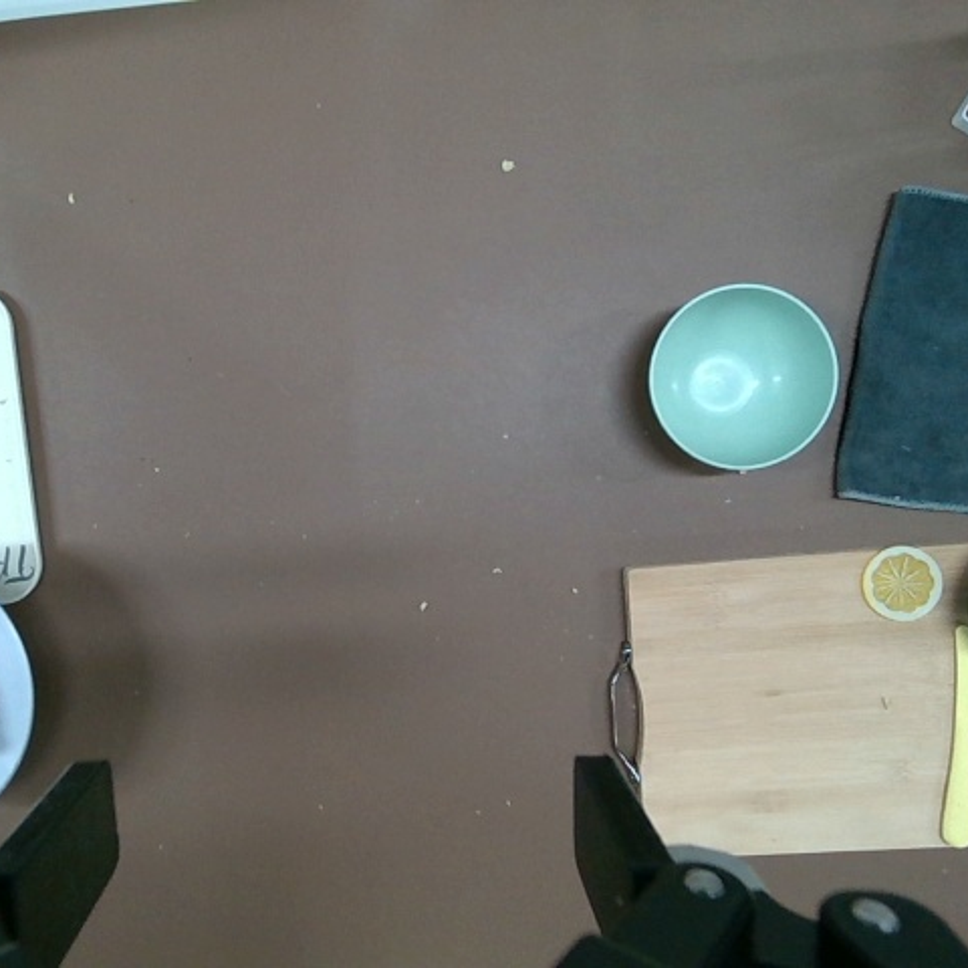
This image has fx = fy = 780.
Am I right that the lemon slice at pixel (902, 583) is wider than 10 cm? Return a boolean.
false

Could you tell me whether the green bowl at pixel (745, 357) would fit into a gap 20 cm wide? Return a boolean.
true

Camera distance of the green bowl at pixel (745, 357)?
Estimated at 60 cm.

